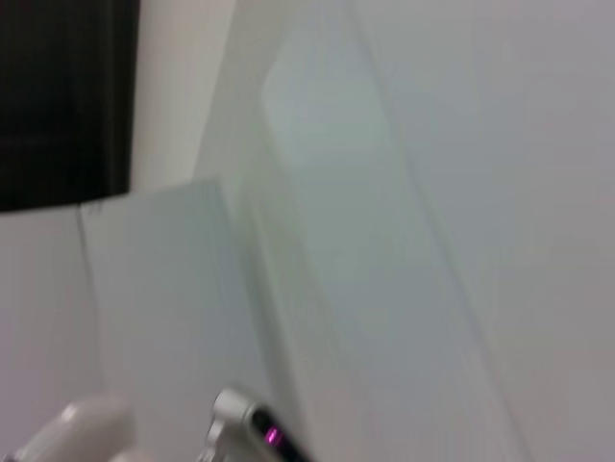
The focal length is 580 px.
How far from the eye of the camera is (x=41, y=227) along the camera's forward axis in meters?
1.13

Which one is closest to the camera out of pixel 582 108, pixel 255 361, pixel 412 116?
pixel 582 108

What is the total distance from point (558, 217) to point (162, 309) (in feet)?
2.69

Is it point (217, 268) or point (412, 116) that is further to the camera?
point (217, 268)

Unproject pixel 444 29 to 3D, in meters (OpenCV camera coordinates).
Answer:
(0.113, -0.176, 0.508)

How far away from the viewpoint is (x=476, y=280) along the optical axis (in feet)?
1.79

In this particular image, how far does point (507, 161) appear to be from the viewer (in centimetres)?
48.4

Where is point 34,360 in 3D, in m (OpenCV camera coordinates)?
(-0.499, 0.228, 1.049)

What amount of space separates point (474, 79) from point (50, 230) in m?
0.91

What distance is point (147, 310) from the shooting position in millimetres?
1100

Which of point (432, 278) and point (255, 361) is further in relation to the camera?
point (255, 361)

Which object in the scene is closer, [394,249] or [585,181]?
[585,181]

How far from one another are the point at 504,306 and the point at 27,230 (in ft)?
3.08

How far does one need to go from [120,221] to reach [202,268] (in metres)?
0.19

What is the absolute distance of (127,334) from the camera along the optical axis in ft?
3.55

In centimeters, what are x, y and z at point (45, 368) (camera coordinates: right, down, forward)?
(-47.8, 24.1, 104.7)

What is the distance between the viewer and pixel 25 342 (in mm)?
1057

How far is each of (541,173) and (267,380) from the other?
753mm

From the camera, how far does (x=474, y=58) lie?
19.19 inches

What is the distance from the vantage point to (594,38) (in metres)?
0.39

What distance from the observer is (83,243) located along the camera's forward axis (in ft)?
3.70

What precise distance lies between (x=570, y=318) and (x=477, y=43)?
23.3 centimetres

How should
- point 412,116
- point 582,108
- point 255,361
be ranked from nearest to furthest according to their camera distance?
point 582,108 → point 412,116 → point 255,361
